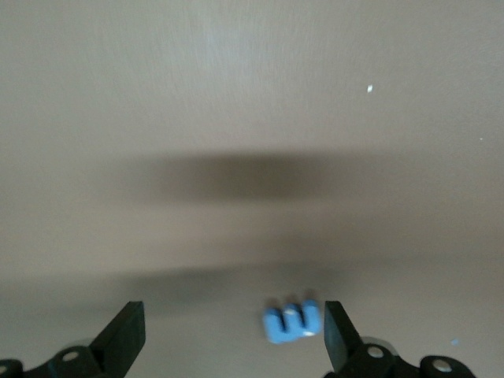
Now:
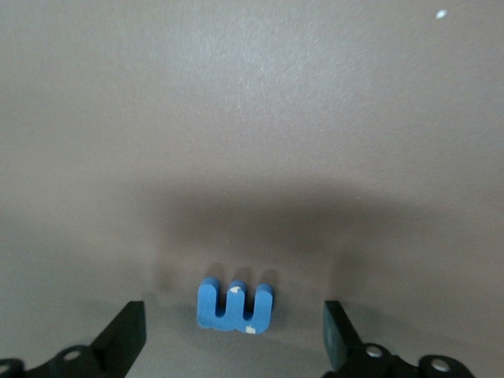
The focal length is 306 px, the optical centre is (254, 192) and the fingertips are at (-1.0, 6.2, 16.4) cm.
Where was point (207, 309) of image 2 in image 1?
[275, 331]
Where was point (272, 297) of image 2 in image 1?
[316, 308]
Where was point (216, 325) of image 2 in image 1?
[285, 339]
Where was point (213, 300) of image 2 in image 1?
[279, 324]
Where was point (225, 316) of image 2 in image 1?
[289, 331]
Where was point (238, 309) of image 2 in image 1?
[297, 323]
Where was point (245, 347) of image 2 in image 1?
[309, 345]
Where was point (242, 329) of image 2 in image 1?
[304, 335]
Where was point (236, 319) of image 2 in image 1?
[298, 330]
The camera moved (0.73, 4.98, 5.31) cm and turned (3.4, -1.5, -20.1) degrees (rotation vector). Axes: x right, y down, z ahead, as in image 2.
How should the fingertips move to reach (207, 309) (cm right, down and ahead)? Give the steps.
Match in image 1: (275, 331)
Lens distortion: small
Corrected for the turn = (275, 331) rotated by (-3.4, 1.5, 20.1) degrees = (230, 353)
Parallax in y = 353 − 309 = 44 px
Pixels from centre = 353 − 192 = 161 px
Depth = (focal length × move down − pixels from centre × move ahead) ÷ parallax = (306 × 4.98 − 161 × 5.31) ÷ 44 = (1523.88 − 854.91) ÷ 44 = 668.97 ÷ 44 = 15.2 cm
Right of the camera = (x − centre x) × depth ÷ focal length = (207 − 254) × 15.2 ÷ 306 = -2.3 cm
Down from the camera = (y − centre y) × depth ÷ focal length = (309 − 192) × 15.2 ÷ 306 = 5.8 cm
Offset = (right, down, depth) − fingertips = (-2.3, 5.8, 15.2) − (-1.0, 6.2, 16.4) = (-1.3, -0.4, -1.2) cm
Between the fingers? yes
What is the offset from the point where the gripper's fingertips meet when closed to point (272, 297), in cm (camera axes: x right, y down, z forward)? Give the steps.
Match in image 1: (316, 308)
Lens distortion: small
Corrected for the turn = (316, 308) rotated by (-3.4, 1.5, 20.1) degrees = (278, 346)
Parallax in y = 346 − 297 = 49 px
Pixels from centre = 346 − 192 = 154 px
Depth = (focal length × move down − pixels from centre × move ahead) ÷ parallax = (306 × 4.98 − 154 × 5.31) ÷ 49 = (1523.88 − 817.74) ÷ 49 = 706.14 ÷ 49 = 14.4 cm
Right of the camera = (x − centre x) × depth ÷ focal length = (272 − 254) × 14.4 ÷ 306 = 0.8 cm
Down from the camera = (y − centre y) × depth ÷ focal length = (297 − 192) × 14.4 ÷ 306 = 4.9 cm
Offset = (right, down, depth) − fingertips = (0.8, 4.9, 14.4) − (-1.0, 6.2, 16.4) = (1.8, -1.3, -2.0) cm
Between the fingers? maybe
